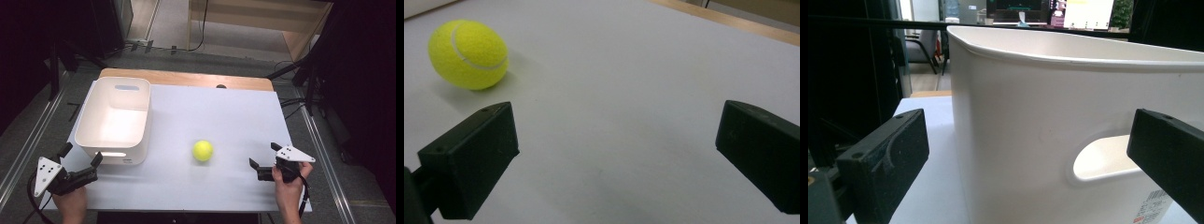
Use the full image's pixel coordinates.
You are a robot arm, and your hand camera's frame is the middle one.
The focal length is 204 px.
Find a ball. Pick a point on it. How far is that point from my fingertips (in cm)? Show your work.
Where the fingertips would meet: pixel (617, 123), depth ≈ 11.2 cm
Ball: pixel (469, 52), depth ≈ 17.3 cm
Forward = object depth - fingertip depth = 17.3 - 11.2 = 6.1 cm
Right of the fingertips ≈ -12.3 cm
Down from the fingertips ≈ -5.7 cm
Total distance = √(forward² + right² + down²) = √(6.1² + (-12.3)² + (-5.7)²) = 14.9 cm
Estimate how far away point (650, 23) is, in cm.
32.9
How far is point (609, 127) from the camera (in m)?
0.193
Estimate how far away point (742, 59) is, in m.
0.274
